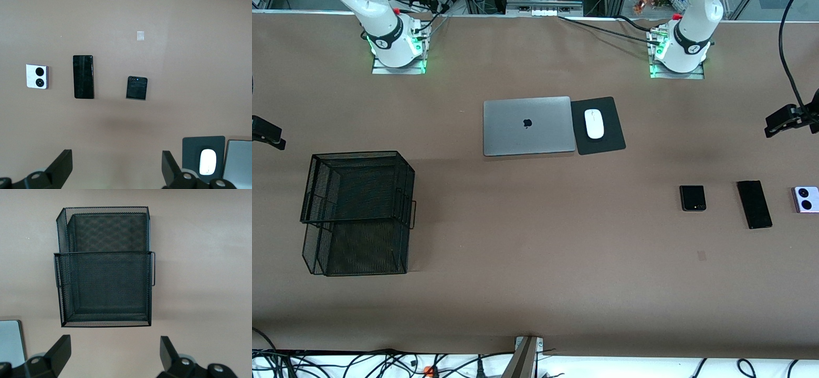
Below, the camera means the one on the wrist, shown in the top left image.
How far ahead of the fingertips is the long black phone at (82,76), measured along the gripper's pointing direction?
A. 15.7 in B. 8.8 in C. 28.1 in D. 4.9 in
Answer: A
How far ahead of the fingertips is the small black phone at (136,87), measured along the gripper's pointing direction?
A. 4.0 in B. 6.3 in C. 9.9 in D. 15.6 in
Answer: D
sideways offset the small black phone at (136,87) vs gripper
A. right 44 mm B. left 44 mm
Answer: A
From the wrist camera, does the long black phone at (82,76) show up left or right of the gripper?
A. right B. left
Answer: B
